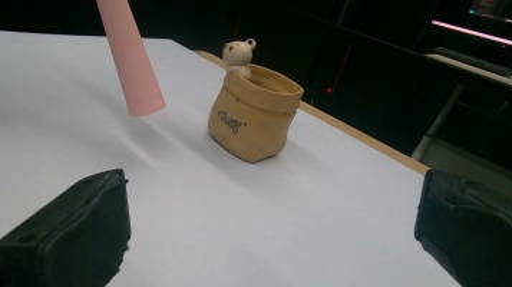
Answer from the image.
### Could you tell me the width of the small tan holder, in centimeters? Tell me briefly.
Somewhere near 7.5 centimeters.

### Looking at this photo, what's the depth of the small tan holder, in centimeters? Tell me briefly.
28.1 centimeters.

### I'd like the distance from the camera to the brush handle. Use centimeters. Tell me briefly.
Its depth is about 24.0 centimeters.

